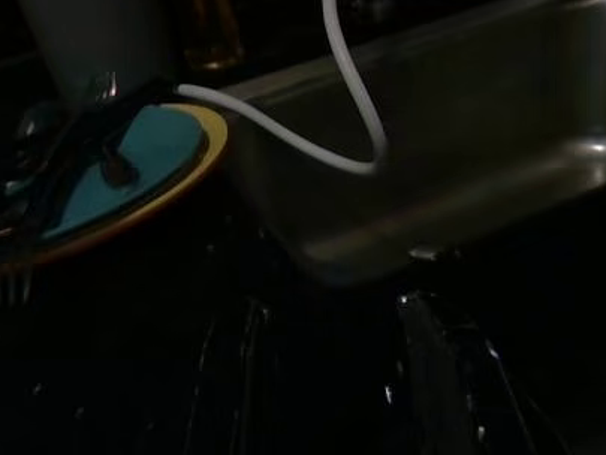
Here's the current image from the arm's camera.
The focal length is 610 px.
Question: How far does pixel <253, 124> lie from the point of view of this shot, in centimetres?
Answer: About 56.2 centimetres from the camera.

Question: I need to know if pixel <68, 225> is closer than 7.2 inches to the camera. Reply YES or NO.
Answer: NO

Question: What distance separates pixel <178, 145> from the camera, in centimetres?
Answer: Estimated at 34.0 centimetres.

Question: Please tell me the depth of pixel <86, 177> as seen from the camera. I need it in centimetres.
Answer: Depth: 34.2 centimetres.

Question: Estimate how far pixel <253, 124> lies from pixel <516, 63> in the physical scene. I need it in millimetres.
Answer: Somewhere around 309 millimetres.

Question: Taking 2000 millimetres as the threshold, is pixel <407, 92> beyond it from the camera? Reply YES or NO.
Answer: NO

